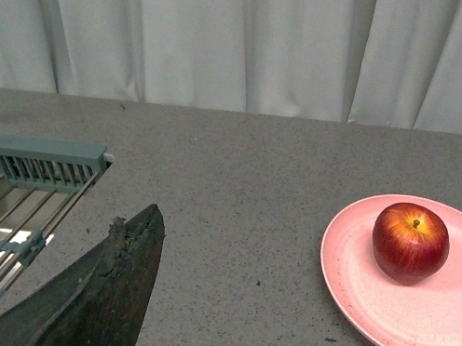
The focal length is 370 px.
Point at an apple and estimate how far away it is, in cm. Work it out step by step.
Location: (409, 238)
Edge pixels: (411, 203), (411, 284)
Apparent span = 284 − 203 = 81 px
Physical span ≈ 8.5 cm
Distance = focal length × physical span ÷ apparent span = 370 × 8.5 ÷ 81 = 38.8 cm
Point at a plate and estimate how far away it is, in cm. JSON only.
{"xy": [436, 322], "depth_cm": 37.5}
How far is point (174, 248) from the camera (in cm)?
44.5
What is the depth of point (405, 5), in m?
0.591
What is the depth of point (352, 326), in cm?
37.3
